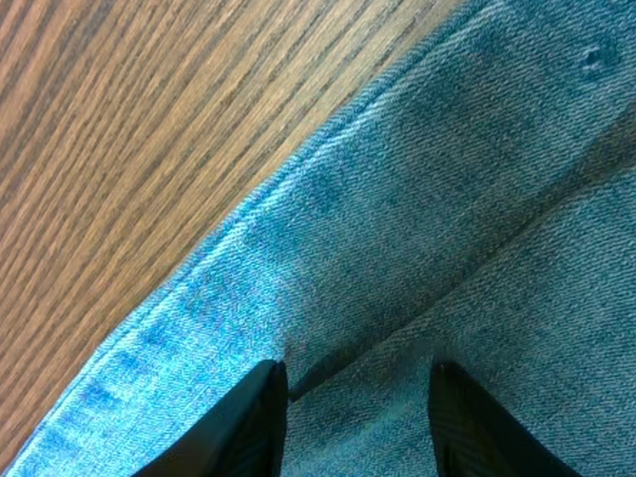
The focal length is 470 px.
**Question:** Do we move right or left to line up with the flat leg cloth near (549, 248)?
a: right b: left
**Answer:** a: right

**Question:** Please tell me how far I should go up or down in the end effector's frame to center on the flat leg cloth near (549, 248).
a: 0.030m up b: 0.030m down
**Answer:** a: 0.030m up

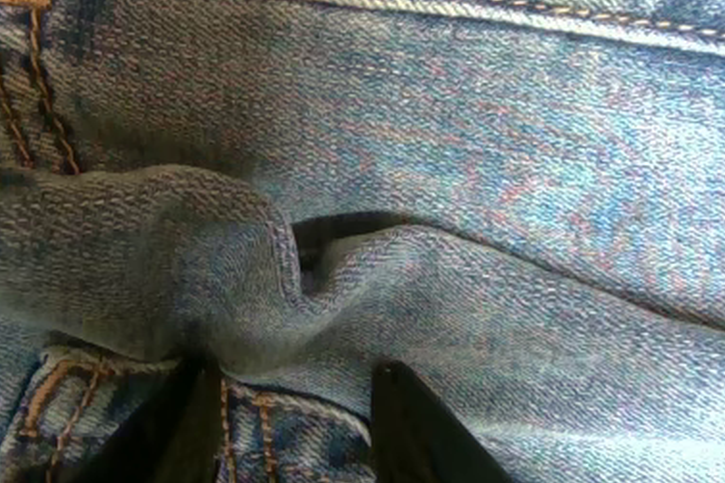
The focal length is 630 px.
**Question:** Do we move right or left to line up with the waistband near (452, 4)?
a: left b: right
**Answer:** b: right

**Question:** Please tell me how far I should go up or down in the end effector's frame to center on the waistband near (452, 4).
a: 0.056m down b: 0.056m up
**Answer:** b: 0.056m up

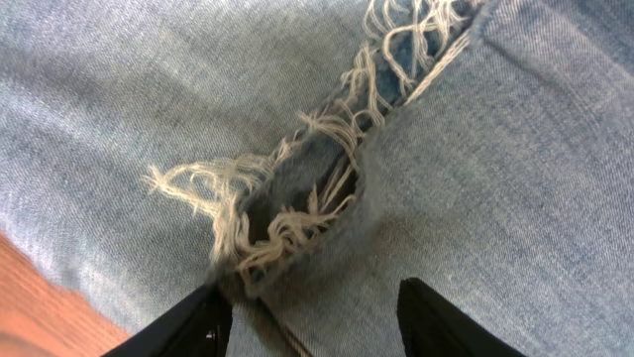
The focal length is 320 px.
**Question:** Please tell me how far I should go up or down in the end effector's frame to center on the frayed hem near (298, 202). I need it in meters.
**Answer:** 0.013m up

